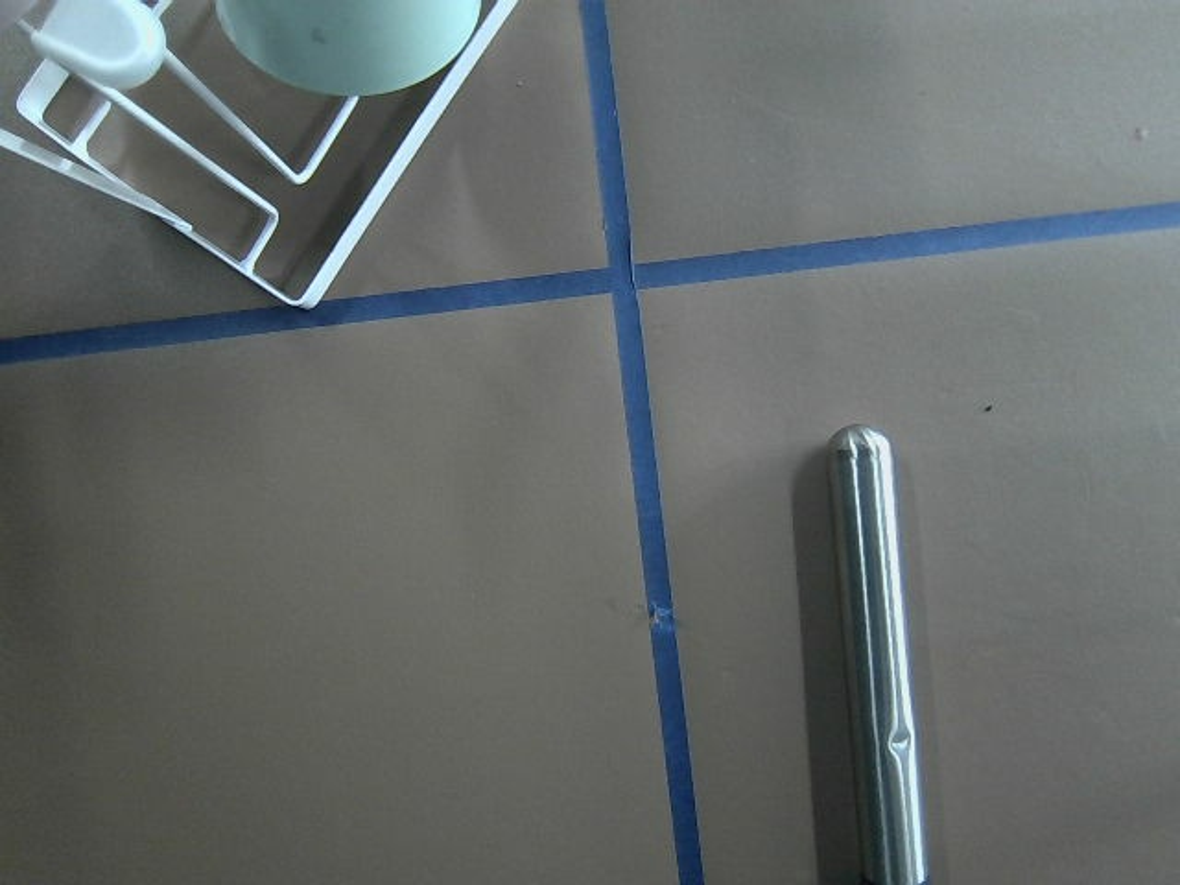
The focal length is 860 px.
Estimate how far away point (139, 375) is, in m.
0.338
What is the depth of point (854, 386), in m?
0.337
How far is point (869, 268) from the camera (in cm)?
33.5
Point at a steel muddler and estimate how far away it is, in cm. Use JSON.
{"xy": [871, 662], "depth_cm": 32.5}
